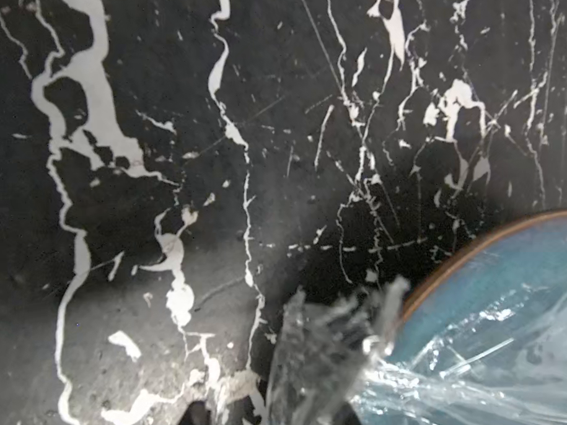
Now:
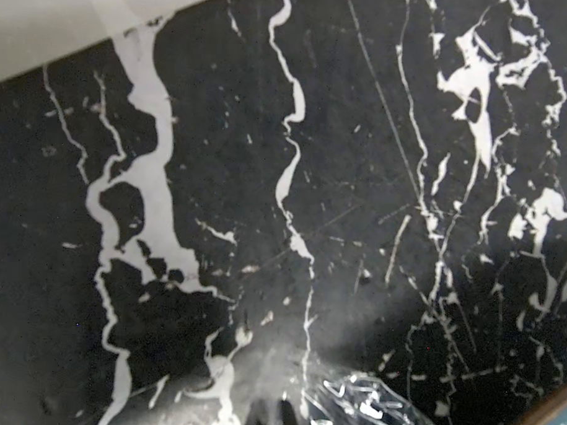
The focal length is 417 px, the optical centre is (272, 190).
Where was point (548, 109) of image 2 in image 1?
[455, 6]
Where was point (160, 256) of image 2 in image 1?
[106, 145]
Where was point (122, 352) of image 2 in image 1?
[79, 232]
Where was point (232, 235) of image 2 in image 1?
[171, 125]
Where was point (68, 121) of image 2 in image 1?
[6, 20]
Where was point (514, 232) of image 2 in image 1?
[428, 119]
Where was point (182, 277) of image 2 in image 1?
[128, 164]
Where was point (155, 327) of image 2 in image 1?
[107, 209]
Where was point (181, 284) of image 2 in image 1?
[128, 170]
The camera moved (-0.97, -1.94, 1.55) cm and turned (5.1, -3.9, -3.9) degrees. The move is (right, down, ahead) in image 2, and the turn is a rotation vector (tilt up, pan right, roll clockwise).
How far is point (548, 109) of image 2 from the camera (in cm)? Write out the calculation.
In image 1: (455, 6)
Lens distortion: small, but non-square pixels can throw off triangulation
Depth: about 13.7 cm
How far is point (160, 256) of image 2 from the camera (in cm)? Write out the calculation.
In image 1: (106, 145)
Lens distortion: small
With the camera's turn undone = (106, 145) rotated by (-5.1, 3.9, 3.9) degrees = (141, 173)
Disparity in y = 173 - 256 = -83 px
Pixels from centre = 173 - 190 = -17 px
Depth = (focal length * move down - pixels from centre * move ahead) / disparity = (417 * (-1.94) - (-17) * 1.55) / (-83) = (-808.98 - (-26.35)) / (-83) = -782.63 / (-83) = 9.4 cm
